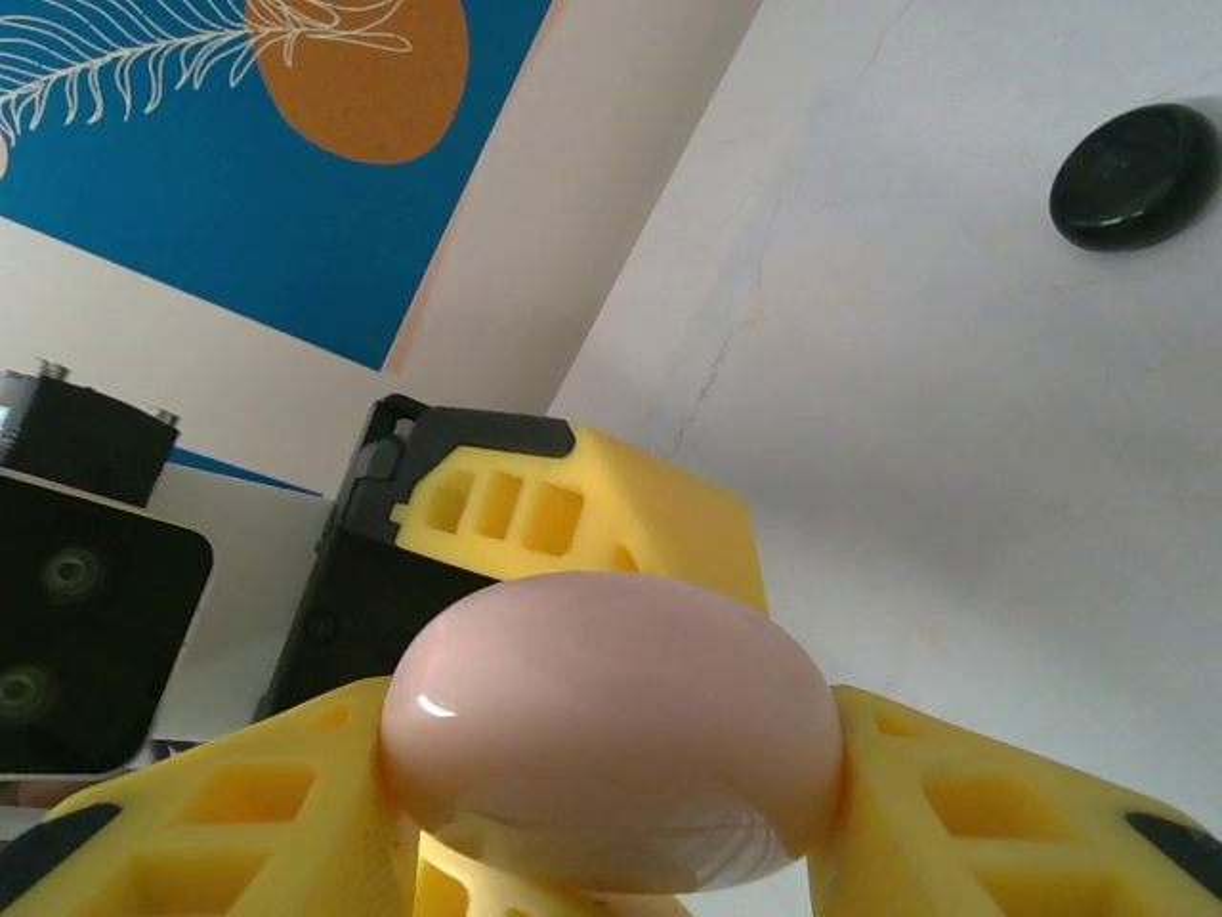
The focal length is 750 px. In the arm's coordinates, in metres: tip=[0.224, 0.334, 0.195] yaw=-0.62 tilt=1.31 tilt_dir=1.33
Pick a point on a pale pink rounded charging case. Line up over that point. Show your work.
Pale pink rounded charging case: pixel (596, 730)
Going straight down, the gripper lands: right of the image
Error right in the image ≈ 0.022 m (as if seen from straight overhead; perspective puts the point's pixel left of the landing spot)
Error up in the image ≈ -0.010 m
Image right, in the arm's axes = (cos(yaw), sin(yaw)) = (cos(-0.62), sin(-0.62)) = (0.814, -0.581)
Image up, in the arm's axes = (-sin(yaw), cos(yaw)) = (0.581, 0.814)
Move = error right · image right + error up · image up = 0.022 · (0.814, -0.581) + (-0.010) · (0.581, 0.814) = (0.012, -0.021) m
Target = tip + move = (0.224, 0.334) + (0.012, -0.021) = (0.236, 0.313) m
Distance to move = √(0.012² + (-0.021)²) = 0.024 m
Lined up to begin with (within 0.02 m)? 0.024 ≥ 0.02, so no
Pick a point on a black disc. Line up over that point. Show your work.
Black disc: pixel (1138, 180)
Going straight down, the gripper lands: right of the image
Error right in the image ≈ 0.066 m (as if seen from straight overhead; perspective puts the point's pixel left of the landing spot)
Error up in the image ≈ 0.187 m
Image right, in the arm's axes = (cos(yaw), sin(yaw)) = (cos(-0.62), sin(-0.62)) = (0.814, -0.581)
Image up, in the arm's axes = (-sin(yaw), cos(yaw)) = (0.581, 0.814)
Move = error right · image right + error up · image up = 0.066 · (0.814, -0.581) + 0.187 · (0.581, 0.814) = (0.162, 0.114) m
Target = tip + move = (0.224, 0.334) + (0.162, 0.114) = (0.386, 0.448) m
Distance to move = √(0.162² + 0.114²) = 0.198 m
Lined up to begin with (within 0.02 m)? 0.198 ≥ 0.02, so no
